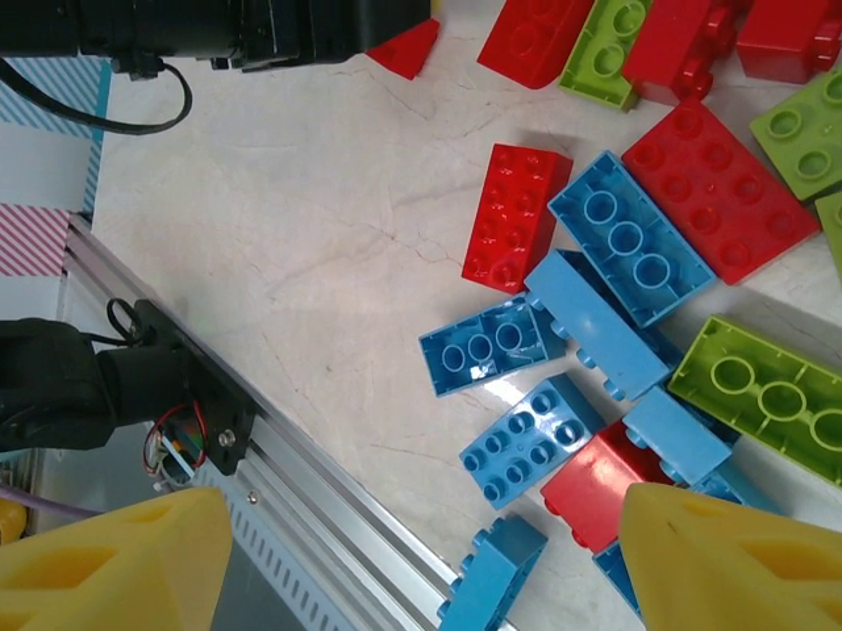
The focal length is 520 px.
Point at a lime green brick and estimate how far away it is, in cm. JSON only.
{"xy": [770, 393], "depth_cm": 17.2}
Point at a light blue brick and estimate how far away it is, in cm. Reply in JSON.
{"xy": [507, 338], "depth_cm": 23.5}
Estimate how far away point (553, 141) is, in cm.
23.5
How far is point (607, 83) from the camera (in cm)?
21.2
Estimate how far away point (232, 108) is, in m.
0.39
